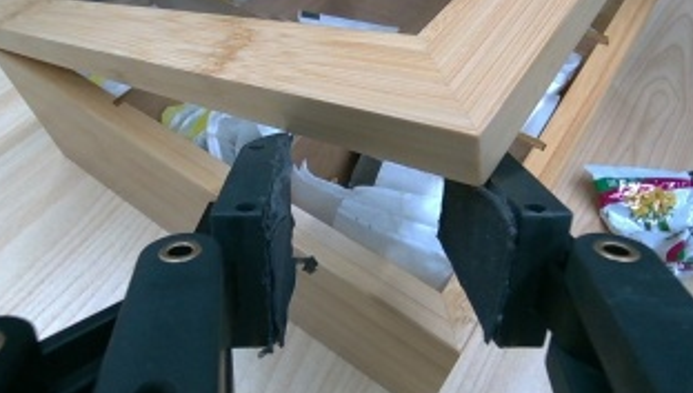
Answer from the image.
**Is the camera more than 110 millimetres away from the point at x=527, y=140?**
Yes.

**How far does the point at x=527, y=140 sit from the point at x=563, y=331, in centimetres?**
Just about 10.4 centimetres.

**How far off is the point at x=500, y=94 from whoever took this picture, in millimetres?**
The point at x=500, y=94 sits about 88 millimetres away.

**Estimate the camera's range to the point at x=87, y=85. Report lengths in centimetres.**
It's 18.6 centimetres away.

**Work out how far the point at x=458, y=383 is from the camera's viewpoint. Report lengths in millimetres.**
The camera is 193 millimetres from the point at x=458, y=383.

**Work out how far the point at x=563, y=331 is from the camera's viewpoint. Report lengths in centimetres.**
The camera is 7.7 centimetres from the point at x=563, y=331.

